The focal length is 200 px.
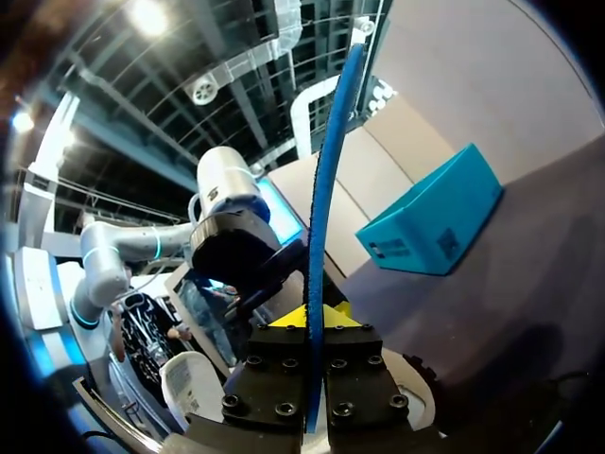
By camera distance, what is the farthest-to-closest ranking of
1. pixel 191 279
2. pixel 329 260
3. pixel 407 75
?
pixel 191 279 > pixel 329 260 > pixel 407 75

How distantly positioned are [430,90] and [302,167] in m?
1.542

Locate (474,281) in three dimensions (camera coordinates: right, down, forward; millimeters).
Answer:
(223, 69, 210)

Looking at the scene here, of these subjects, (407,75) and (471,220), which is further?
(407,75)

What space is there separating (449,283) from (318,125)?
6.433m

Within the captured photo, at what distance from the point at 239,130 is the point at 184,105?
1.866m

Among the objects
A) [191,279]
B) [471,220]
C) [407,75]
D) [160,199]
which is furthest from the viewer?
[160,199]

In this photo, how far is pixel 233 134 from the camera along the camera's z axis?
463.0cm

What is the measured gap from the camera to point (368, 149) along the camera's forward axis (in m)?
2.287

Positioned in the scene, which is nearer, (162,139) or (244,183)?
(244,183)

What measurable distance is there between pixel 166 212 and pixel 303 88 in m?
5.094

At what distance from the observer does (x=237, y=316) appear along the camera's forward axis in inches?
7.66

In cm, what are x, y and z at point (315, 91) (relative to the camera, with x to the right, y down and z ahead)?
(-2.2, -333.1, 384.5)

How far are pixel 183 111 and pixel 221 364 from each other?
4830mm

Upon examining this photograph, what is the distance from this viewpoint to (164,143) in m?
3.290

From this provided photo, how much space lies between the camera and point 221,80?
2.407 m

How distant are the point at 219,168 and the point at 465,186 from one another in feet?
1.470

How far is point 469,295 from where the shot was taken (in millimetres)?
197

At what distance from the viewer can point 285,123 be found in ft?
16.797

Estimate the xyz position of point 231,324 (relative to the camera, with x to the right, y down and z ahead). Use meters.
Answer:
(-0.096, 0.105, 0.194)

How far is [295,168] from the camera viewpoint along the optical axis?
2.099 m

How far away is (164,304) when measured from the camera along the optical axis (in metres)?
2.075

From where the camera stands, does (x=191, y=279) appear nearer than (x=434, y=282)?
No
